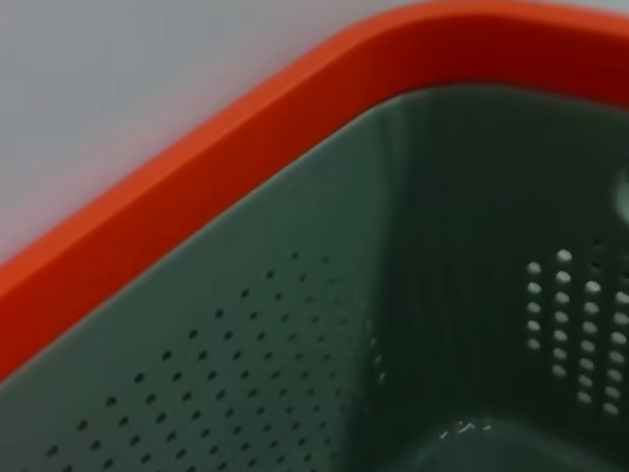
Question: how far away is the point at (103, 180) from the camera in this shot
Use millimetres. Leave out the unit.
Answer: 235

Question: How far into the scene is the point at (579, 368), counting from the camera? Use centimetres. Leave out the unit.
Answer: 33.2

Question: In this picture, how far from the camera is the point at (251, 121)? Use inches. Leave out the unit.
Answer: 9.6

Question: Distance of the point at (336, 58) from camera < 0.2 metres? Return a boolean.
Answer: False

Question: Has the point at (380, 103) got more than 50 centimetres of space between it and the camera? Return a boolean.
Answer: False

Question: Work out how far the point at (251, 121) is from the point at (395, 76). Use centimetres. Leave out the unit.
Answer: 5.0

